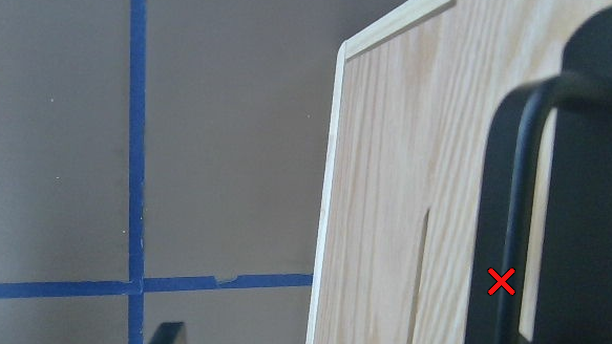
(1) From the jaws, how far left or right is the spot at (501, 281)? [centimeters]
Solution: Maybe 4.0cm right.
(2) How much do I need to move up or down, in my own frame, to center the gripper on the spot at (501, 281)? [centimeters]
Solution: Move 3.0cm up.
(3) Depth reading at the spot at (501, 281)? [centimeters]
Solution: Estimated at 12.2cm.
